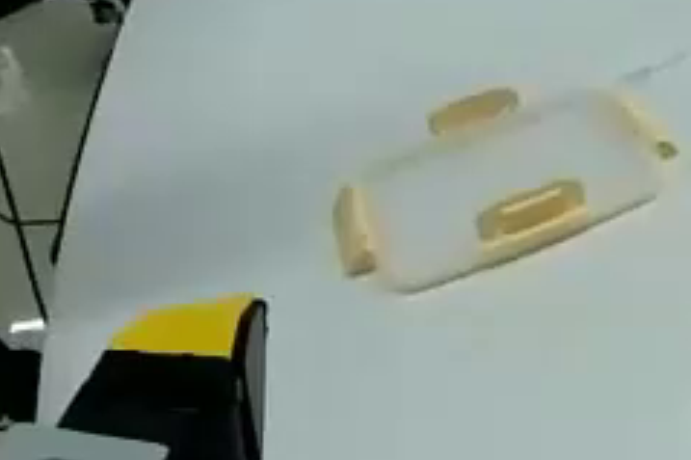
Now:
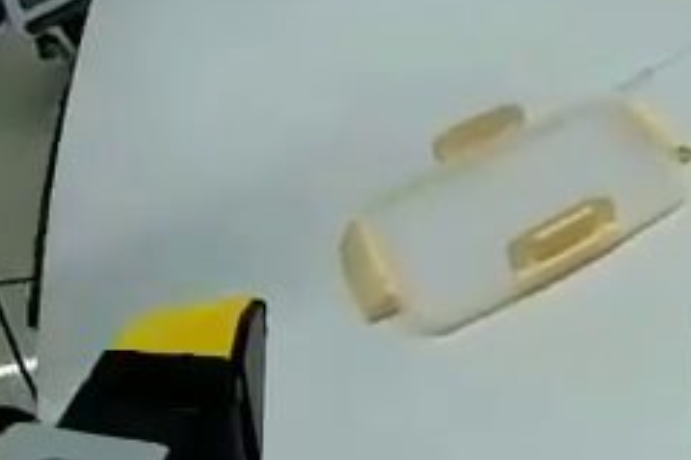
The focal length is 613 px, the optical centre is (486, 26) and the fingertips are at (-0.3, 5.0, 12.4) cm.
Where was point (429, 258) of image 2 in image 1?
[410, 225]
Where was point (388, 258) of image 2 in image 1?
[372, 220]
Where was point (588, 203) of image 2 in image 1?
[558, 185]
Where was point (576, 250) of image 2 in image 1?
[545, 227]
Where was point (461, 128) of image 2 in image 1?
[458, 105]
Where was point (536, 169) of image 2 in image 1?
[523, 151]
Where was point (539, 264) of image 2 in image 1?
[507, 237]
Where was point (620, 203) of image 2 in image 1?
[589, 188]
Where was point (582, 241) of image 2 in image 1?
[551, 220]
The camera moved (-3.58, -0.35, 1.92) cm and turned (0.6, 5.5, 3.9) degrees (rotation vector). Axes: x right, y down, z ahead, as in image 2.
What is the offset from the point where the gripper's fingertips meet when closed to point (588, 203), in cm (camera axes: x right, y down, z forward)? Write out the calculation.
Same point in image 1: (558, 185)
Lens distortion: small
Without the rotation = (558, 185) rotated by (-0.6, -5.5, -3.9) degrees = (510, 187)
Shift in x = 510 − 588 = -78 px
Pixels from centre = 510 − 486 = 24 px
Depth = (focal length × move right − pixels from centre × move ahead) / shift = (613 × (-3.58) − 24 × 1.92) / (-78) = (-2194.54 − 46.08) / (-78) = -2240.62 / (-78) = 28.7 cm
Right of the camera ≈ 5.0 cm
Down from the camera ≈ 8.6 cm
Offset = (right, down, depth) − fingertips = (5.0, 8.6, 28.7) − (-0.3, 5.0, 12.4) = (5.3, 3.6, 16.3) cm
Is that point where the fingertips would close? no
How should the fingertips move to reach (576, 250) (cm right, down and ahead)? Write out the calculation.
Same point in image 1: (545, 227)
Lens distortion: small
Without the rotation = (545, 227) rotated by (-0.6, -5.5, -3.9) degrees = (500, 230)
Shift in x = 500 − 576 = -76 px
Pixels from centre = 500 − 486 = 14 px
Depth = (focal length × move right − pixels from centre × move ahead) / shift = (613 × (-3.58) − 14 × 1.92) / (-76) = (-2194.54 − 26.88) / (-76) = -2221.42 / (-76) = 29.2 cm
Right of the camera ≈ 4.5 cm
Down from the camera ≈ 11.3 cm
Offset = (right, down, depth) − fingertips = (4.5, 11.3, 29.2) − (-0.3, 5.0, 12.4) = (4.8, 6.3, 16.8) cm
Is that point where the fingertips would close? no
